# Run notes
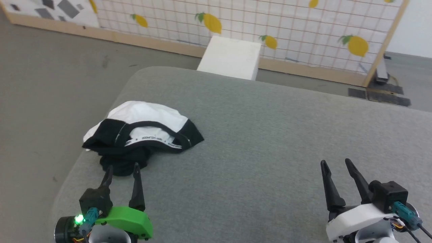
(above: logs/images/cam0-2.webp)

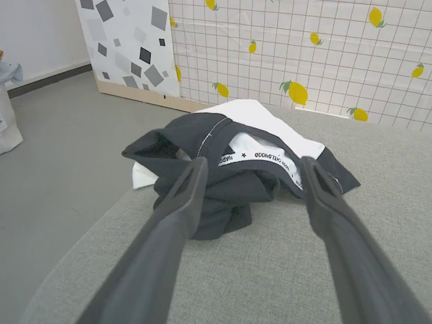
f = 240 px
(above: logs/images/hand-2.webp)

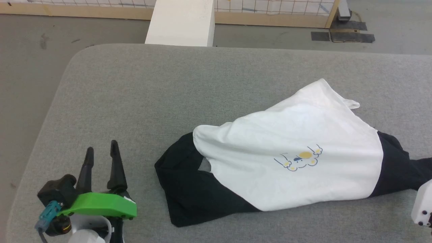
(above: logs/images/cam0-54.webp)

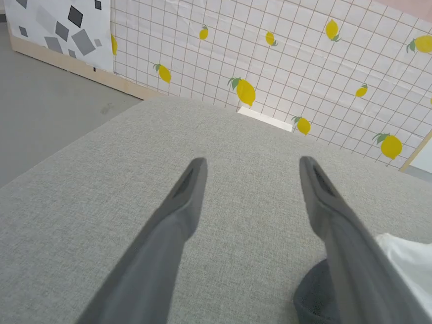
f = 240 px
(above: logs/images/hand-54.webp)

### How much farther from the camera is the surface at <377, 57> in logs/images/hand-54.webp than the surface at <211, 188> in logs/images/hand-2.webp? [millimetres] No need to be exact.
468 millimetres

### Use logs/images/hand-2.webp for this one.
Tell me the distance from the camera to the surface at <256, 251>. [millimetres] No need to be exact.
245 millimetres

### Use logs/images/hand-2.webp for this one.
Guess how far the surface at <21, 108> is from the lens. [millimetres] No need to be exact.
1386 millimetres

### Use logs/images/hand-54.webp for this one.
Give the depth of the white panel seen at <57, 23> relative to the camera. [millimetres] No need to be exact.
1032 millimetres

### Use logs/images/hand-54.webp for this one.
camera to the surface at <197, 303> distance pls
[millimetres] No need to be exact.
193 millimetres

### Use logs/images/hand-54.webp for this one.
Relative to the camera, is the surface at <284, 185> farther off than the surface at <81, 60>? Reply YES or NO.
NO

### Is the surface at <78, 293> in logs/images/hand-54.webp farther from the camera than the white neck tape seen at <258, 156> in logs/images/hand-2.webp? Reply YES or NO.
NO

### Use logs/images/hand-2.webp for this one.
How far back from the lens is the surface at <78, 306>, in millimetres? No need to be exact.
213 millimetres

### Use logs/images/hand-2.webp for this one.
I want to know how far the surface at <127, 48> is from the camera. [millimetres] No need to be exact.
1196 millimetres

